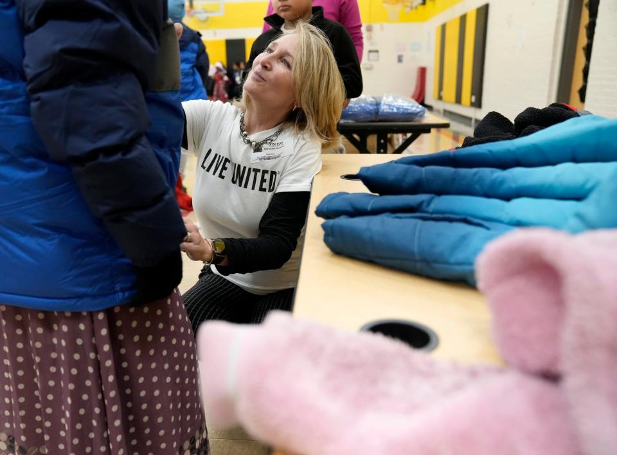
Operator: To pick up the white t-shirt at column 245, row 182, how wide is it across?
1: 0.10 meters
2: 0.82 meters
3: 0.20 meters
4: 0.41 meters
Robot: 4
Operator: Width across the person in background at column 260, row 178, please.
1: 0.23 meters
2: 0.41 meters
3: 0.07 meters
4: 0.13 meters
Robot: 2
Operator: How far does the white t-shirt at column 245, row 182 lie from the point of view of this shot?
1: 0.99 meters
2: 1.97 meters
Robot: 2
